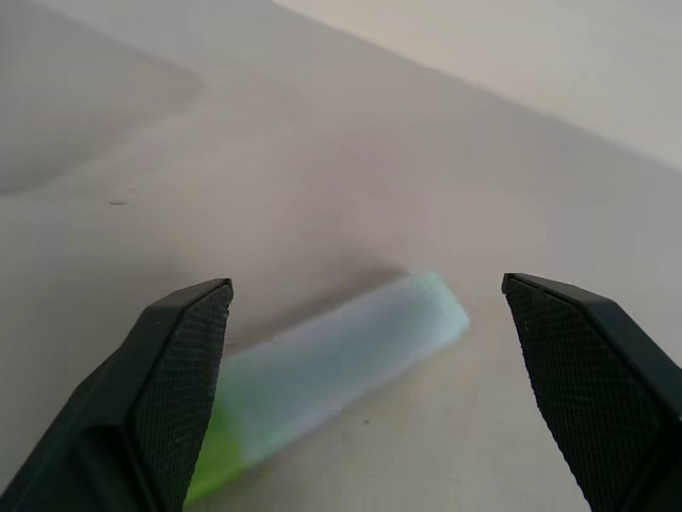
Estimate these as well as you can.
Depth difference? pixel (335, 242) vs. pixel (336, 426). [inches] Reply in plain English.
Measured from the camera, pixel (335, 242) sits behind pixel (336, 426) by 1.3 in.
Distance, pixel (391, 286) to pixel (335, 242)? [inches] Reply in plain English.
A straight line from pixel (391, 286) to pixel (335, 242) would be 0.9 in long.
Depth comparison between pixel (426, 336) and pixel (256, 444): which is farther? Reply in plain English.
Given pixel (426, 336) and pixel (256, 444), the farther one from the lens is pixel (426, 336).
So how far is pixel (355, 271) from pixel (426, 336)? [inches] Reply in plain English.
The distance of pixel (355, 271) from pixel (426, 336) is about 1.2 in.
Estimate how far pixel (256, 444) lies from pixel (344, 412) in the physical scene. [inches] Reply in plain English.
The real-world distance between pixel (344, 412) and pixel (256, 444) is approximately 0.9 in.
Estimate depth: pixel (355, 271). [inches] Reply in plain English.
The camera depth at pixel (355, 271) is 5.2 in.
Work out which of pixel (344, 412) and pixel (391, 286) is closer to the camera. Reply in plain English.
Weighing pixel (344, 412) against pixel (391, 286) for camera distance, the nearer is pixel (344, 412).
